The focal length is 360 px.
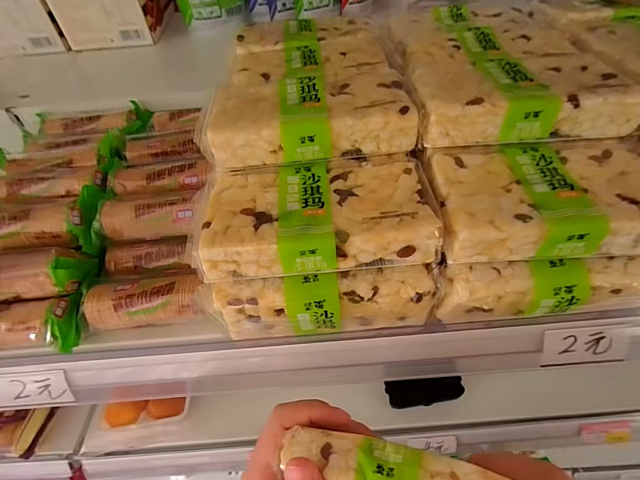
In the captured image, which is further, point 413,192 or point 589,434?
point 589,434

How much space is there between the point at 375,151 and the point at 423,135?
0.117 feet

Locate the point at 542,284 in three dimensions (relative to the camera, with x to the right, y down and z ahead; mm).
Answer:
(140, 28, 225)

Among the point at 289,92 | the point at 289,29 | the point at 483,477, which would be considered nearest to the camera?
the point at 483,477

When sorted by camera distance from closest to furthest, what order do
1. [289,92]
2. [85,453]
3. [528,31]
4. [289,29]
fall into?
[289,92] → [528,31] → [289,29] → [85,453]

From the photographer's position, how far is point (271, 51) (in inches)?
14.13

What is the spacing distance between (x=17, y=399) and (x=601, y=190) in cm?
47.2

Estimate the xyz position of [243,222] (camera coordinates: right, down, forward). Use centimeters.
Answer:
(-4.9, -1.1, 22.9)

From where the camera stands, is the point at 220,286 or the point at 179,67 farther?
the point at 179,67

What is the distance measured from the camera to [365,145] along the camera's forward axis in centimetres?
26.0

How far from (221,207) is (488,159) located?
0.618 feet

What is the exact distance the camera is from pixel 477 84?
260mm

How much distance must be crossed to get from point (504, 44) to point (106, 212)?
386 millimetres

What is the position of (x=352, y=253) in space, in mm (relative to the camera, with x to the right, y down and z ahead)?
(20, 8, 223)

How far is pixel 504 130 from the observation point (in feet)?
0.825

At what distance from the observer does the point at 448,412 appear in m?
0.516

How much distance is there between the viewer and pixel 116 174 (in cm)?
34.9

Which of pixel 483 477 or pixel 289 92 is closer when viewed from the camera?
pixel 483 477

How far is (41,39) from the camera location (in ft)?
1.886

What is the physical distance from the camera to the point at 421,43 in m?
0.338

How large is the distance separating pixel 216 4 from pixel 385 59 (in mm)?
406

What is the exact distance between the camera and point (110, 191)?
1.137 ft

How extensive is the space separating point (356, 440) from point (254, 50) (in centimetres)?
35.8
